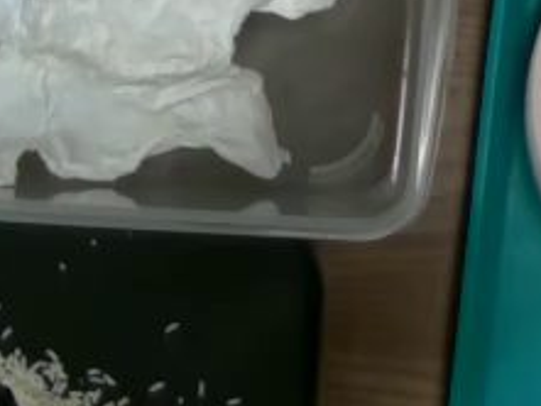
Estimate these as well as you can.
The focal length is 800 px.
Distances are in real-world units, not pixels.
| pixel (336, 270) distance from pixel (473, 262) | 60mm |
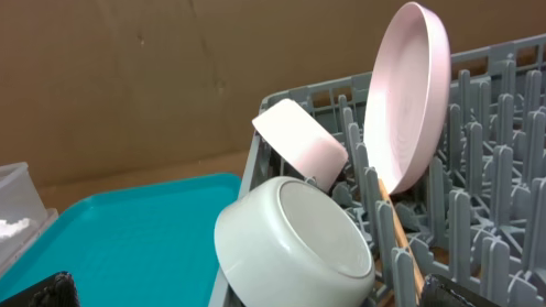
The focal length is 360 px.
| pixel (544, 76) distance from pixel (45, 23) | 757mm |
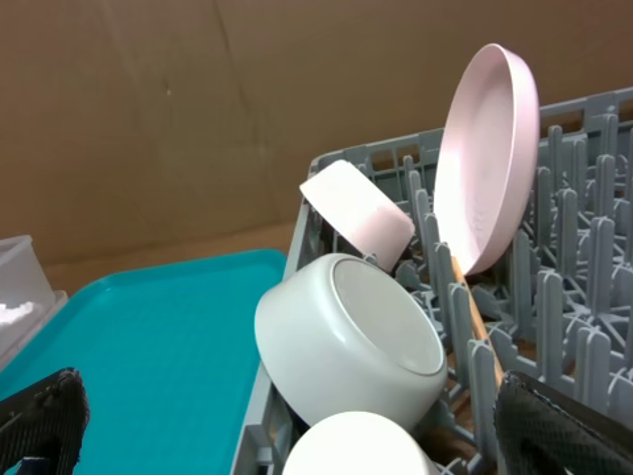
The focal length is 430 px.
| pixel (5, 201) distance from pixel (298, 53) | 547mm |
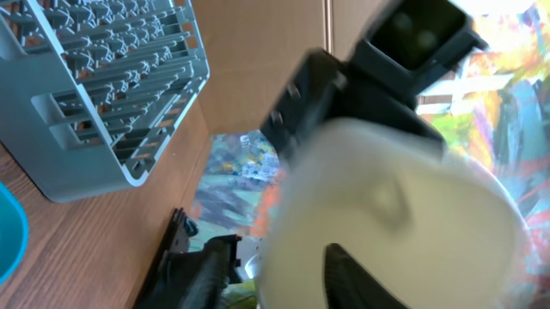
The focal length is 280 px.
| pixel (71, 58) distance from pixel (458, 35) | 443mm |
